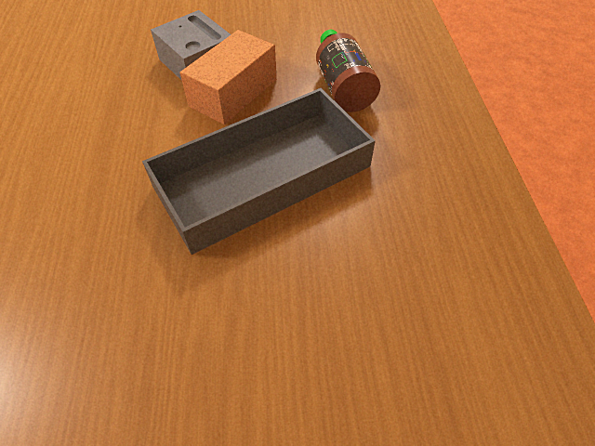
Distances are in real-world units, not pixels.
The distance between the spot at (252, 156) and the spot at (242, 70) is 12.5 cm.
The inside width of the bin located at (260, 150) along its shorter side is 11.4 cm.
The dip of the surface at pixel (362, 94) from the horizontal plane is 90°.
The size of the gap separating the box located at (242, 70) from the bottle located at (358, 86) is 6.2 cm.
